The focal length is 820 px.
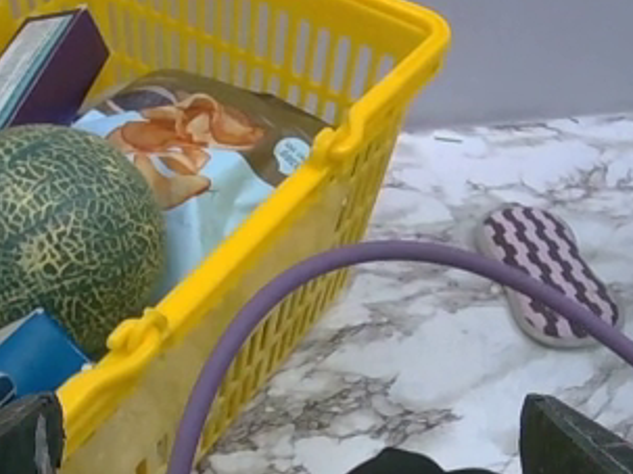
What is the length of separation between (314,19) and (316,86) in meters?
0.047

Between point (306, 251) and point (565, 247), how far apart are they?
297 millimetres

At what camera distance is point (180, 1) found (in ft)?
2.003

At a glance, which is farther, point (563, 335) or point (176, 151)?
point (563, 335)

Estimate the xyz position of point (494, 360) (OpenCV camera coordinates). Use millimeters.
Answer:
(140, 97, 638)

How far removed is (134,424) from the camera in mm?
392

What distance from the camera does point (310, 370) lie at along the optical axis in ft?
2.025

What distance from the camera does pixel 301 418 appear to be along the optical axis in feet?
1.925

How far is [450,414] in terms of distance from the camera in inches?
23.60

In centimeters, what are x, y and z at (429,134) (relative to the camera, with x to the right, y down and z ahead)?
(11.3, -10.1, 83.0)

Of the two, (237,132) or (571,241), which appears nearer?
(237,132)

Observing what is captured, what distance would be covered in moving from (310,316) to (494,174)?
0.927 feet

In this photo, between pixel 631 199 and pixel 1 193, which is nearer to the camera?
pixel 1 193

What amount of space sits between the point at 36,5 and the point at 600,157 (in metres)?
0.541

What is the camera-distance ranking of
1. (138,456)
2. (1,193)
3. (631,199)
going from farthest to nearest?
(631,199) → (138,456) → (1,193)

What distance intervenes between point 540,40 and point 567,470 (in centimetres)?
73.6

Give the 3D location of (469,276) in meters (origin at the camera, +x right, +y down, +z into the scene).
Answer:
(0.130, 0.035, 0.697)

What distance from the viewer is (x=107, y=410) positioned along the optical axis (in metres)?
0.322

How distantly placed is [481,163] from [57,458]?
0.699 metres

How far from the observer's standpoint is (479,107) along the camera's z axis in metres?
0.839

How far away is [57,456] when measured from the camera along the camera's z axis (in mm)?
148

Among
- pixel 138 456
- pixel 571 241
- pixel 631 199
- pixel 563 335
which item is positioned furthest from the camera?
pixel 631 199

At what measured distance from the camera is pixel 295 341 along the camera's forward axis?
1.991ft
